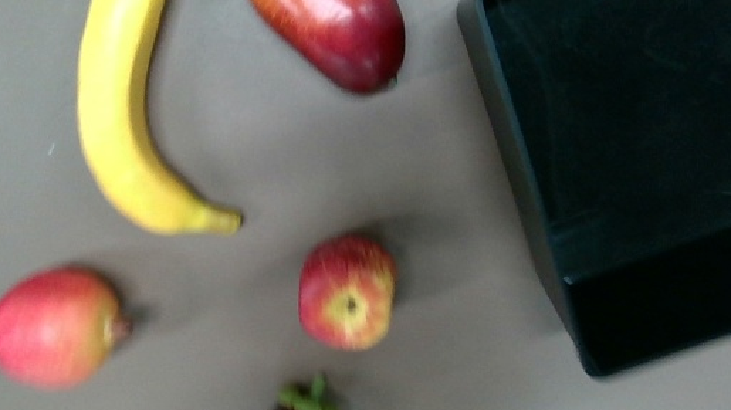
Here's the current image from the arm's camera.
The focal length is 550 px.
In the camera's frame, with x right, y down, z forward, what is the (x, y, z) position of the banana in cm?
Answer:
(-14.1, -2.7, 34.5)
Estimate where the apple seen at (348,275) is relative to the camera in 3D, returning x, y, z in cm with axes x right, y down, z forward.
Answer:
(-0.6, 3.4, 34.6)
